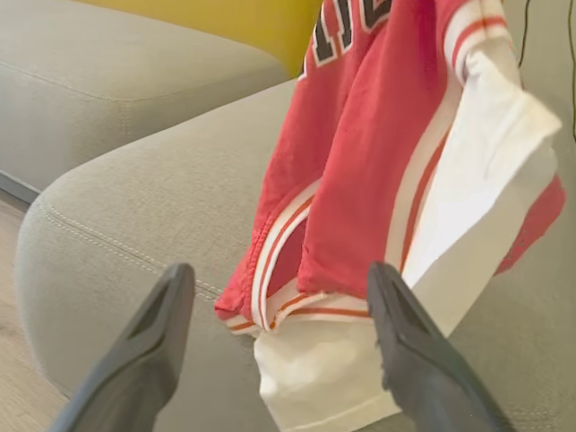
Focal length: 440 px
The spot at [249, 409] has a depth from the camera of 0.341 meters.
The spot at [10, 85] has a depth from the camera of 0.789 meters.
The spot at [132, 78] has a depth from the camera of 0.755 meters.
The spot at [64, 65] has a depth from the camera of 0.778 meters.
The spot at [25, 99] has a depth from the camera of 0.775 meters.
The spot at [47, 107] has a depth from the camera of 0.754 meters.
